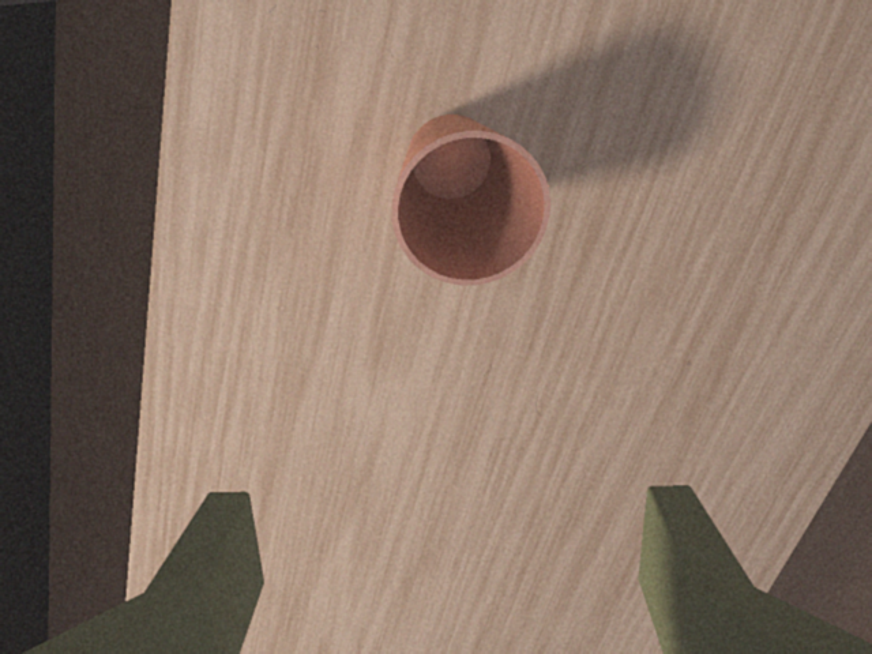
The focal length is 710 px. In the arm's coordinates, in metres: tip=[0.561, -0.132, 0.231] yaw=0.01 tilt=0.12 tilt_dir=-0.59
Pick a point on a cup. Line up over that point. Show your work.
Cup: at (469, 202)
Spot straight below the gripper: (403, 183)
Gap right in the picture ≈ 0.040 m
Gap up in the picture ≈ -0.031 m
Picture right, in the arm's axes = (cos(yaw), sin(yaw)) = (cos(0.01), sin(0.01)) = (1.000, 0.010)
Picture up, in the arm's axes = (-sin(yaw), cos(yaw)) = (-0.010, 1.000)
Move = gap right × picture right + gap up × picture up = 0.040 × (1.000, 0.010) + (-0.031) × (-0.010, 1.000) = (0.040, -0.031) m
Goal = tip + move = (0.561, -0.132) + (0.040, -0.031) = (0.601, -0.163) m
Length of the move = √(0.040² + (-0.031)²) = 0.051 m
Already lined up (within 0.02 m)? 0.051 ≥ 0.02, so no
